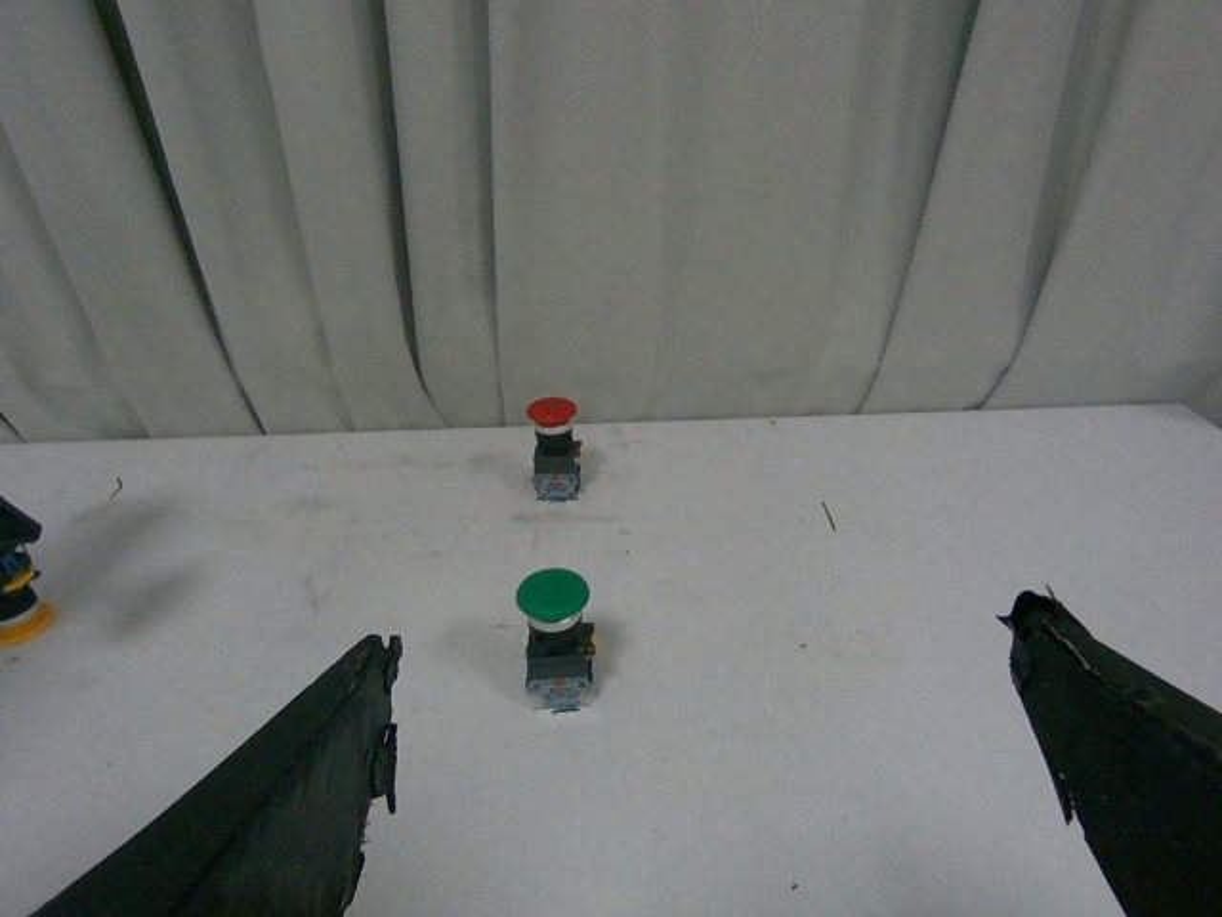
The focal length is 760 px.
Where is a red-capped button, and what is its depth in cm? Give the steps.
Location: (548, 411)
Edges: (527, 412), (575, 412)
Apparent span = 575 - 527 = 48 px
Physical span ~ 3.7 cm
Depth = focal length * physical span / apparent span = 760 * 3.7 / 48 = 58.6 cm
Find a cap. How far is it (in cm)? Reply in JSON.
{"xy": [554, 597], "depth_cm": 40.2}
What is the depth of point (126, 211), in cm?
58.1
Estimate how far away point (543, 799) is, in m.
0.382
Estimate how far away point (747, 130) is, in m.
0.558
